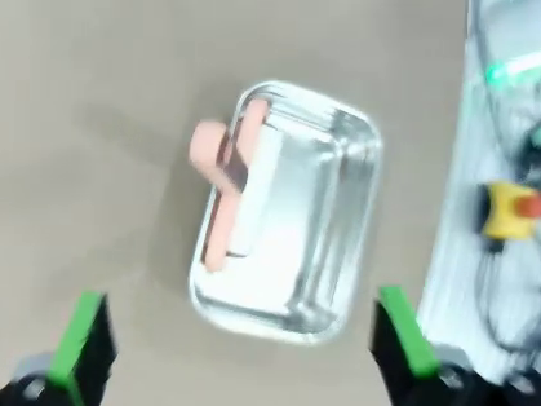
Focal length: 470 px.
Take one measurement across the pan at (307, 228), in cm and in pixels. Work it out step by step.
True size: about 19.1 cm
Opposite edges: (257, 335), (322, 94)
Apparent size = sqrt((322 - 257)^2 + (335 - 94)^2) = 250 px
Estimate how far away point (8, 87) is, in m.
0.35
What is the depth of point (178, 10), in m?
0.40
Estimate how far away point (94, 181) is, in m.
0.37
